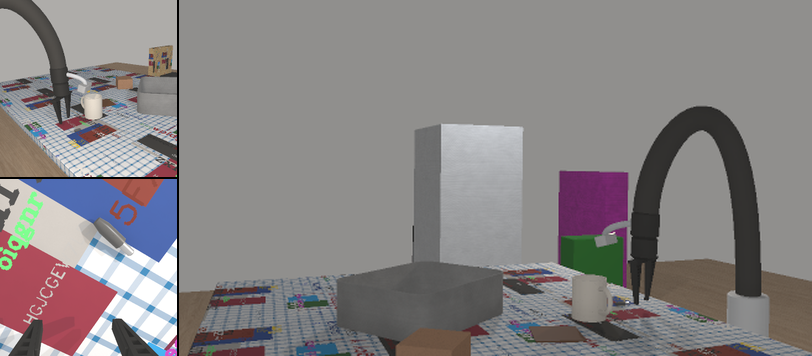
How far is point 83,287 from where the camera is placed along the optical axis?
14.8cm

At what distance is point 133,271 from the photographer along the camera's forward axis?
14.9 centimetres

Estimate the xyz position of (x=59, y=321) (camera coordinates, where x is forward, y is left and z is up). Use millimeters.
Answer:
(154, 23, -43)

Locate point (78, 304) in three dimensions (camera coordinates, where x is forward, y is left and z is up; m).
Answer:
(0.151, 0.008, -0.029)

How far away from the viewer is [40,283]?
0.142 meters

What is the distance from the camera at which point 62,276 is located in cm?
14.3

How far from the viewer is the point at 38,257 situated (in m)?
0.136

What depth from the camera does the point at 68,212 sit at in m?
0.130

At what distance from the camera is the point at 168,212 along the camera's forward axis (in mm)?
139

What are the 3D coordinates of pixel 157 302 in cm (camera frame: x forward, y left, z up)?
(15.9, -5.3, -2.7)

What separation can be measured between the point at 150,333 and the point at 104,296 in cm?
5.2

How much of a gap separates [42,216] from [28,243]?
2.1 centimetres

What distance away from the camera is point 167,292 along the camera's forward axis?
6.20 inches

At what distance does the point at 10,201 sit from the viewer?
122 millimetres
